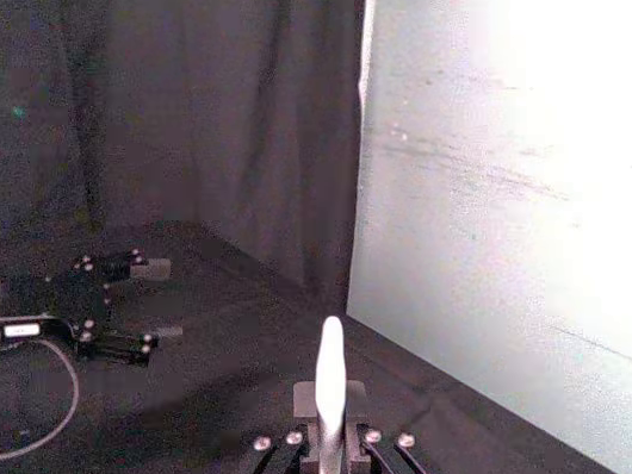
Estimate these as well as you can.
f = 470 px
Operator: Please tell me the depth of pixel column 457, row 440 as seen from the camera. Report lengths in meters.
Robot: 0.414 m.
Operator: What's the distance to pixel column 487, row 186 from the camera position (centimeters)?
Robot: 74.8 cm.
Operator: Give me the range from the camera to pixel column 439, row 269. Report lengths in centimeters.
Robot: 84.5 cm.
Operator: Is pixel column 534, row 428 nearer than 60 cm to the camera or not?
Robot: Yes.
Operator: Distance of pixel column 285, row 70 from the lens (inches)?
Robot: 32.7 in.
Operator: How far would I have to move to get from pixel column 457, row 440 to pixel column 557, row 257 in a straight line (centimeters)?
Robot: 38.7 cm.
